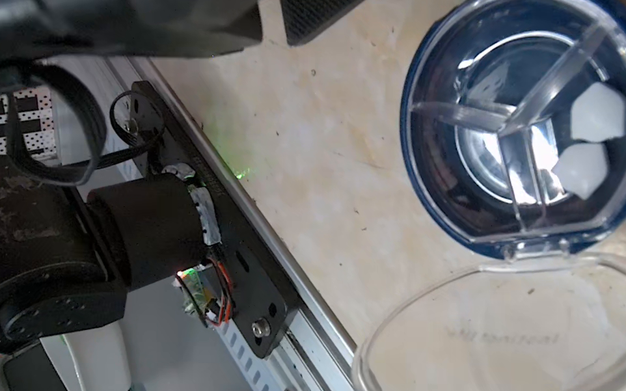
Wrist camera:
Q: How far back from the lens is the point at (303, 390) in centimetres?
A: 26.5 cm.
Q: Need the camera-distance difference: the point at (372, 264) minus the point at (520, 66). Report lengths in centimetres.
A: About 7.8 cm.
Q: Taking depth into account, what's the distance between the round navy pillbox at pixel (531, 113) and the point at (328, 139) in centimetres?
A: It comes to 10.0 cm.
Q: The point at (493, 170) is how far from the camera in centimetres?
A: That's 13.3 cm.
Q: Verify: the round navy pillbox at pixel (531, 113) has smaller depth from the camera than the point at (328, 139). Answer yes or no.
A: Yes.
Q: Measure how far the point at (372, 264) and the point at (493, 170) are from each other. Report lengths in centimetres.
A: Close to 8.2 cm.
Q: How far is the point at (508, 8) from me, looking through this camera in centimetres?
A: About 12.3 cm.
